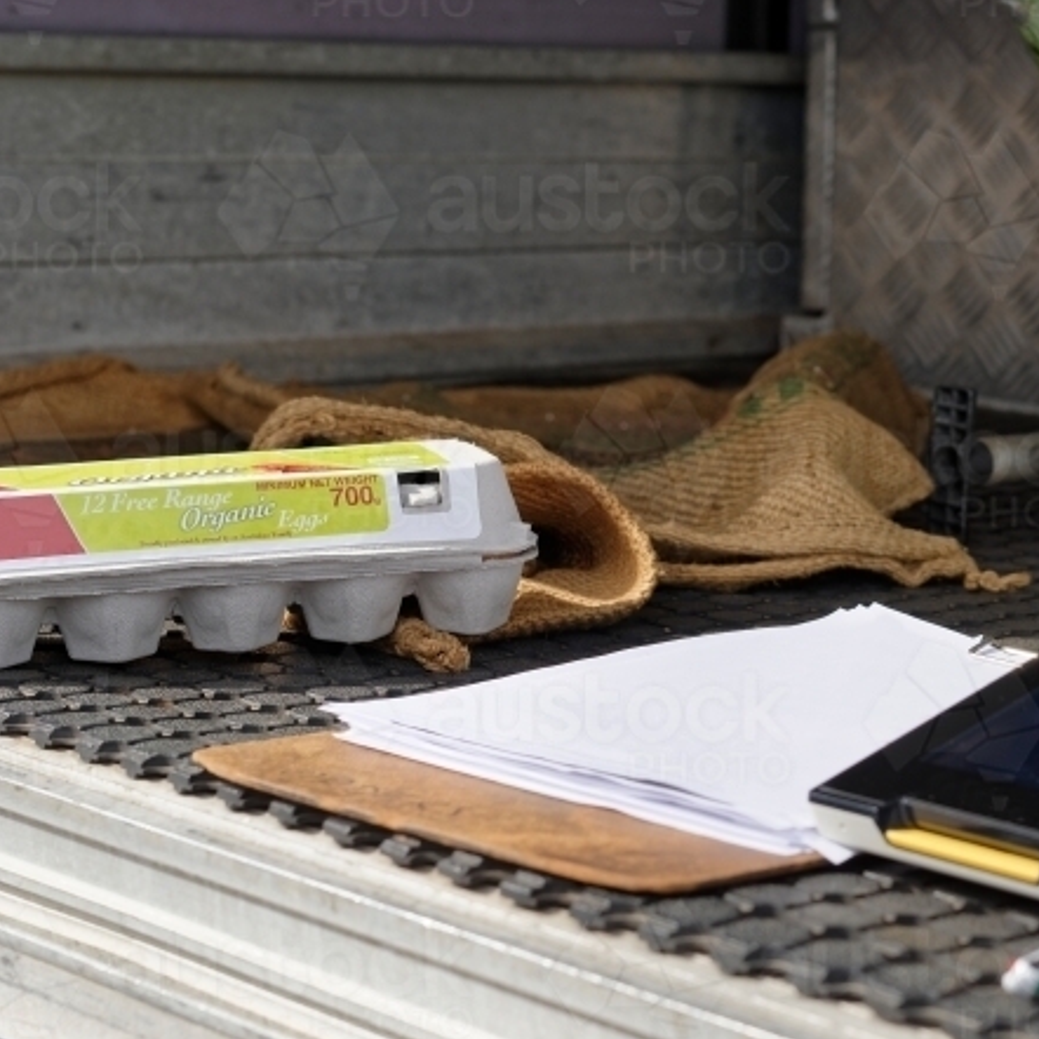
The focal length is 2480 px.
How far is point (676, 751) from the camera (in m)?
1.040
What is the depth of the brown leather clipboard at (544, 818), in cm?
91.0
